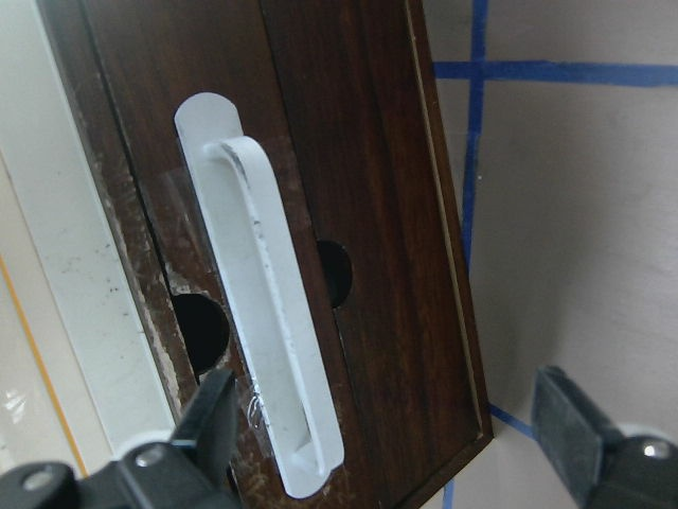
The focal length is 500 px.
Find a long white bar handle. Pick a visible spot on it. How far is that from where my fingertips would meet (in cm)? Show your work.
Where the fingertips would meet: pixel (383, 372), depth ≈ 15.9 cm
Long white bar handle: pixel (229, 167), depth ≈ 20.8 cm
Ahead = object depth - fingertip depth = 20.8 - 15.9 = 4.9 cm
Right of the fingertips ≈ -6.1 cm
Down from the fingertips ≈ -7.4 cm
Straight-line distance = √(ahead² + right² + down²) = √(4.9² + (-6.1)² + (-7.4)²) = 10.8 cm
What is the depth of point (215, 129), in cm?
22.0
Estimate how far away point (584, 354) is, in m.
0.290
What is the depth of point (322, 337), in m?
0.264
